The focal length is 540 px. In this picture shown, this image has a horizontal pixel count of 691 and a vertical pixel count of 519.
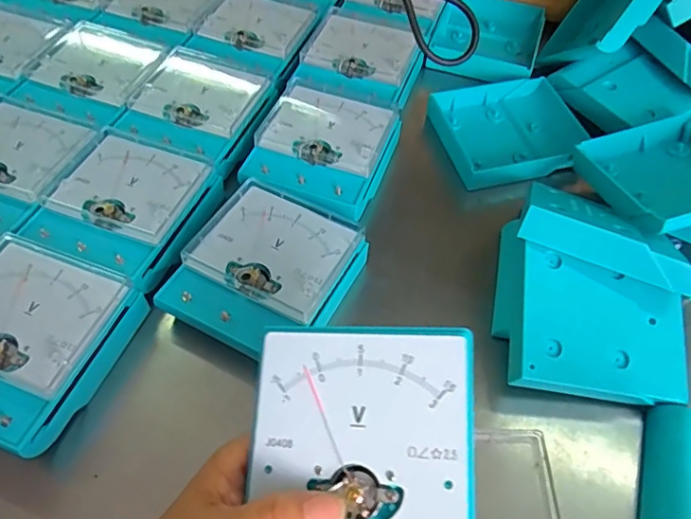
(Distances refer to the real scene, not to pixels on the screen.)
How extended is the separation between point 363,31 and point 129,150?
248 mm

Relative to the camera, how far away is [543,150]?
18.29 inches

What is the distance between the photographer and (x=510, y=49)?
0.555m

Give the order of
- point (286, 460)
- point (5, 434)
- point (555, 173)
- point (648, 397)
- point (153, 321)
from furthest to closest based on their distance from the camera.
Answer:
1. point (555, 173)
2. point (153, 321)
3. point (648, 397)
4. point (5, 434)
5. point (286, 460)

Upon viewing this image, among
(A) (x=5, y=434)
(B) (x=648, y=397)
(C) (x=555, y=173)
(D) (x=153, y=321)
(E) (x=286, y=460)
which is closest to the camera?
(E) (x=286, y=460)

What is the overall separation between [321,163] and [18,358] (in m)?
0.244

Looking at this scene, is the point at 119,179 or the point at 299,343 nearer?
the point at 299,343

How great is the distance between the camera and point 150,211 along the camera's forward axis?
386 millimetres

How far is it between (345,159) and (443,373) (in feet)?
0.770

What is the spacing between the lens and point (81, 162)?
0.409 metres

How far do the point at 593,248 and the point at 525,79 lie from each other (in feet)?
0.768

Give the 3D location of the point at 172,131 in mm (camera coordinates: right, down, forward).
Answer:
(-141, -104, 437)

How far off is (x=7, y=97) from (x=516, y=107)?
0.446 m

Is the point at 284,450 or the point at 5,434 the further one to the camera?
the point at 5,434

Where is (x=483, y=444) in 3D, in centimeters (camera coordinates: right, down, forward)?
(8.4, 11.3, 32.7)

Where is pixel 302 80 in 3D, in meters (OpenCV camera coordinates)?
(-0.038, -0.157, 0.471)

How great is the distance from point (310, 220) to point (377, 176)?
3.21 inches

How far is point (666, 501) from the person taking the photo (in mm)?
303

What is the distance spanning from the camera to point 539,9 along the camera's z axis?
567 millimetres

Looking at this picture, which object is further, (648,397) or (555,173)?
(555,173)

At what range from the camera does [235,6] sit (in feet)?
1.757

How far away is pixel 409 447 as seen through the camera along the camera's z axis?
0.225m

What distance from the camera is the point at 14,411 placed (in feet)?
0.998
